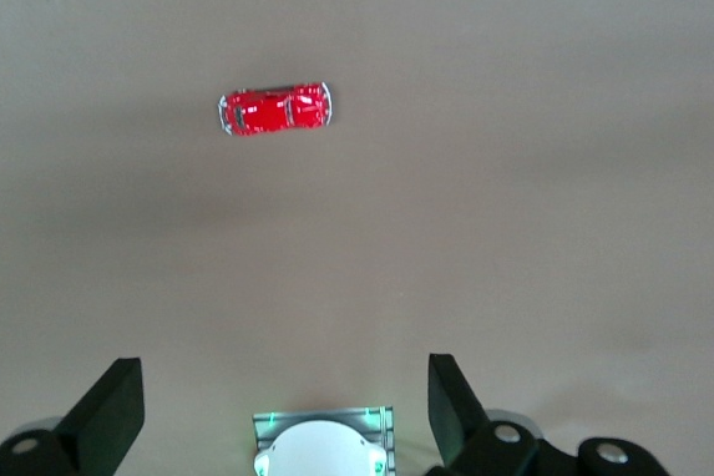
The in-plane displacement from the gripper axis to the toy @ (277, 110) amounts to 3 cm to the left and 11 cm up.
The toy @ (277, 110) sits 35 cm from the gripper's fingertips.
